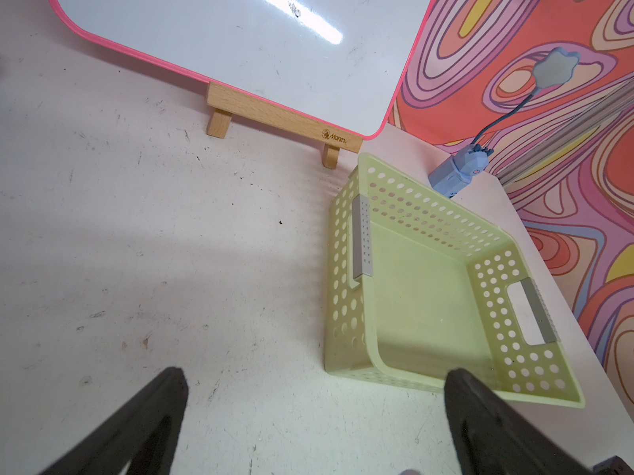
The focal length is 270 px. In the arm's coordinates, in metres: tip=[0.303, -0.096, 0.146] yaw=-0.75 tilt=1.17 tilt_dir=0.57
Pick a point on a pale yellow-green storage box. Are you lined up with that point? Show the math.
Pale yellow-green storage box: at (430, 213)
Spot straight below the gripper: (225, 413)
Gap right in the picture ≈ 0.211 m
Gap up in the picture ≈ 0.215 m
Picture right, in the arm's axes = (cos(yaw), sin(yaw)) = (cos(-0.75), sin(-0.75)) = (0.732, -0.682)
Picture up, in the arm's axes = (-sin(yaw), cos(yaw)) = (0.682, 0.732)
Move = gap right * picture right + gap up * picture up = 0.211 * (0.732, -0.682) + 0.215 * (0.682, 0.732) = (0.301, 0.013) m
New position = tip + move = (0.303, -0.096) + (0.301, 0.013) = (0.604, -0.083) m
Distance to move = sqrt(0.301^2 + 0.013^2) = 0.301 m
Lined up (within 0.02 m)? 0.301 >= 0.02, so no
